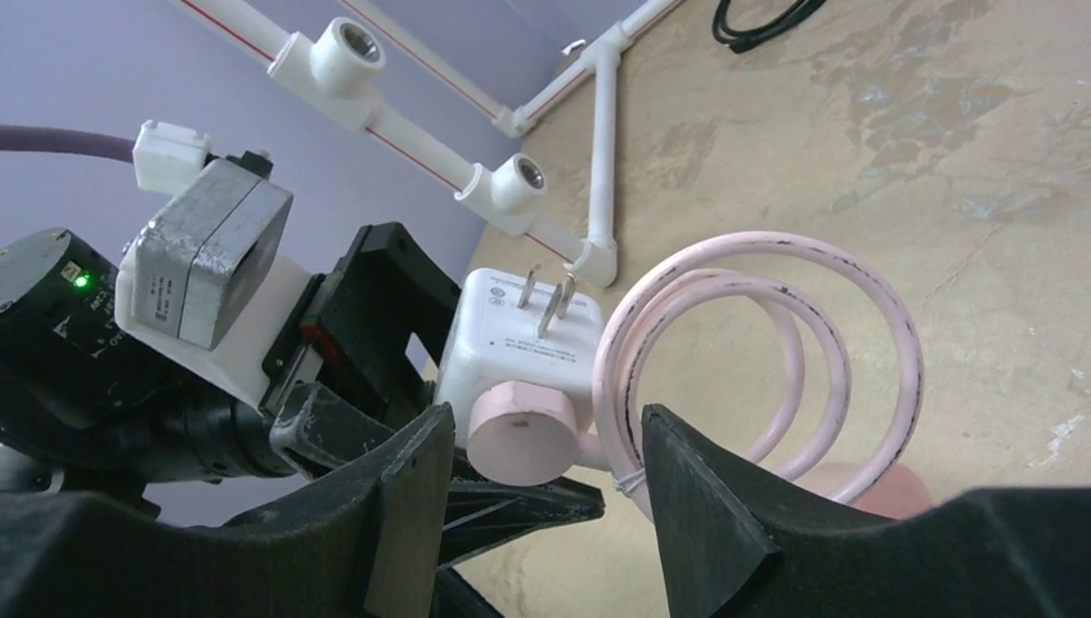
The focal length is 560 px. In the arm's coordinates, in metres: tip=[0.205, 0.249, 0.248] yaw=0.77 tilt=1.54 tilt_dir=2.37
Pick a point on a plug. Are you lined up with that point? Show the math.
Plug: at (528, 325)
Where the gripper would land if lowered straight down: (910, 583)
Error right in the image ≈ -0.024 m
Error up in the image ≈ 0.053 m
Image right, in the arm's axes = (cos(yaw), sin(yaw)) = (cos(0.77), sin(0.77)) = (0.718, 0.696)
Image up, in the arm's axes = (-sin(yaw), cos(yaw)) = (-0.696, 0.718)
Move = error right · image right + error up · image up = -0.024 · (0.718, 0.696) + 0.053 · (-0.696, 0.718) = (-0.054, 0.021) m
Goal = tip + move = (0.205, 0.249) + (-0.054, 0.021) = (0.151, 0.270) m
Length of the move = √((-0.054)² + 0.021²) = 0.058 m
Lined up (within 0.02 m)? 0.058 ≥ 0.02, so no
